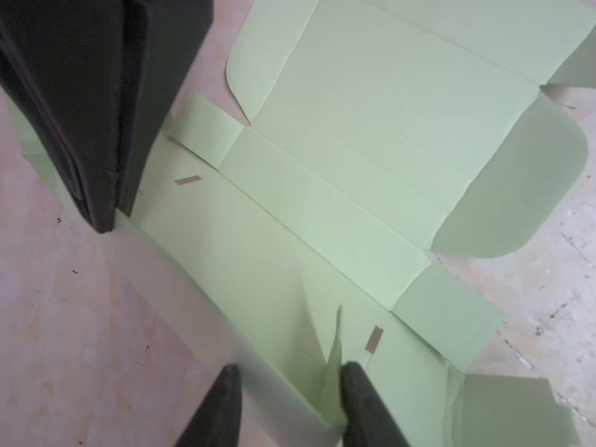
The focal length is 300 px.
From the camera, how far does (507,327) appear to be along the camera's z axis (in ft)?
0.55

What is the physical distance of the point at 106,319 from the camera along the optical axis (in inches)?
9.83

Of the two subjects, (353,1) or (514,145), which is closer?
(514,145)

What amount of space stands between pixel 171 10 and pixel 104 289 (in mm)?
247

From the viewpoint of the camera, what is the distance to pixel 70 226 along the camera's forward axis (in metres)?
0.27

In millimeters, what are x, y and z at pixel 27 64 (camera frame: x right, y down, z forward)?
(-50, -27, 53)

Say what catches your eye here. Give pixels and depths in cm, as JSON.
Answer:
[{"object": "sheet", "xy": [368, 129], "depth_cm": 19.1}]

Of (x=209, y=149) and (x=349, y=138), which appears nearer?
(x=349, y=138)

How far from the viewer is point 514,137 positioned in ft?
0.55

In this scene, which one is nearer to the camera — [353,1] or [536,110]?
[536,110]

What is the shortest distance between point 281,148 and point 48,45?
16.2 cm

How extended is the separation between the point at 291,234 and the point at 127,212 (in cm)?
11.4

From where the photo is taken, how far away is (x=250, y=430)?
210 millimetres

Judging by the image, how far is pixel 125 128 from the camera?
0.268 ft

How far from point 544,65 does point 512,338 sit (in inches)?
5.48

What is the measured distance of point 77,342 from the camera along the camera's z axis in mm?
258

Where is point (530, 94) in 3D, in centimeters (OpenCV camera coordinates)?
(12.7, -6.6, 16.6)

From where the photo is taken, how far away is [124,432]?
240 millimetres
